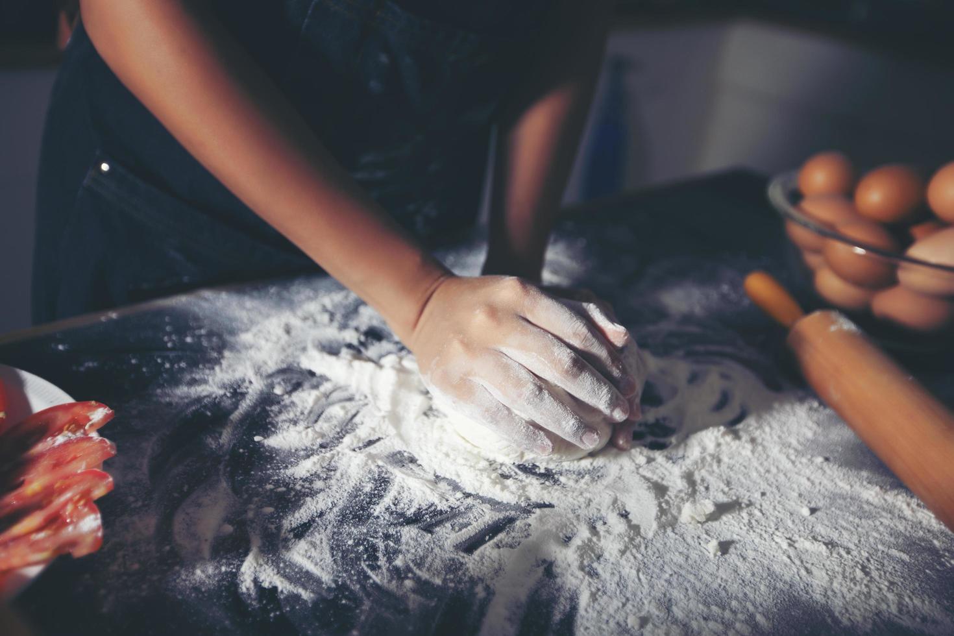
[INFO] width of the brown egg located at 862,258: 4.6 cm
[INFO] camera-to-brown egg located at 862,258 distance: 60.9 cm
